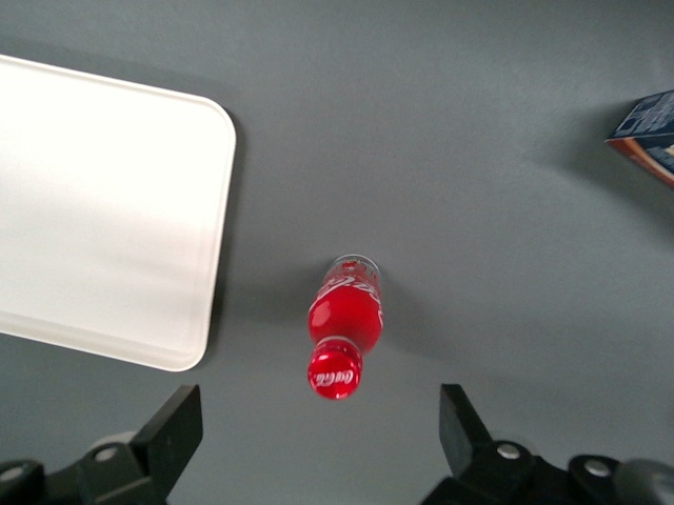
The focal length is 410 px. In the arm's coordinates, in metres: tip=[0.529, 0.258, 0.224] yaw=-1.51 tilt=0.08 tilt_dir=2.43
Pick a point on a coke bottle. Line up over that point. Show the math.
Coke bottle: at (344, 310)
Spot straight below the gripper: (336, 305)
Gap right in the image ≈ 0.006 m
Gap up in the image ≈ -0.002 m
Image right, in the arm's axes = (cos(yaw), sin(yaw)) = (cos(-1.51), sin(-1.51)) = (0.061, -0.998)
Image up, in the arm's axes = (-sin(yaw), cos(yaw)) = (0.998, 0.061)
Move = gap right × image right + gap up × image up = 0.006 × (0.061, -0.998) + (-0.002) × (0.998, 0.061) = (-0.002, -0.006) m
New position = tip + move = (0.529, 0.258) + (-0.002, -0.006) = (0.527, 0.252) m
Distance to move = √((-0.002)² + (-0.006)²) = 0.006 m
Lined up before the move (within 0.02 m)? 0.006 < 0.02, so yes
